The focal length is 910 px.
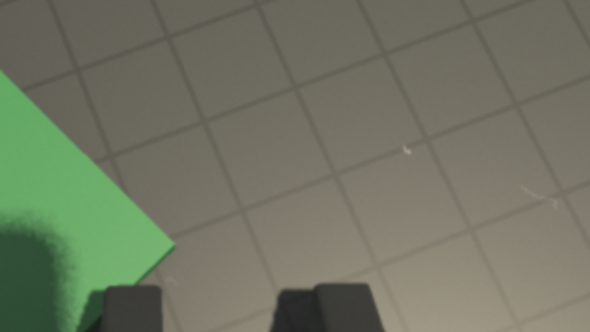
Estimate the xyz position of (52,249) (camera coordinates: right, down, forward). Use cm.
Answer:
(-3.9, 1.3, 14.2)

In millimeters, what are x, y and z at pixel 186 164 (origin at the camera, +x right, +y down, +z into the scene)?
(-18, 0, 152)

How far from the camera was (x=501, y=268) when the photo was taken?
153 millimetres

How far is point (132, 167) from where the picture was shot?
0.495 ft

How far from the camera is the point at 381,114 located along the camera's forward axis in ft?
0.520

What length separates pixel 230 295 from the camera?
146 mm

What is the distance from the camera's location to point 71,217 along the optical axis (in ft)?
0.471

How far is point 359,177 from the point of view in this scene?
0.155 m

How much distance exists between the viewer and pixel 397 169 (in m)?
0.156

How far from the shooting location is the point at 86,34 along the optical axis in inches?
6.19

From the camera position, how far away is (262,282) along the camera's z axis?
0.483 ft
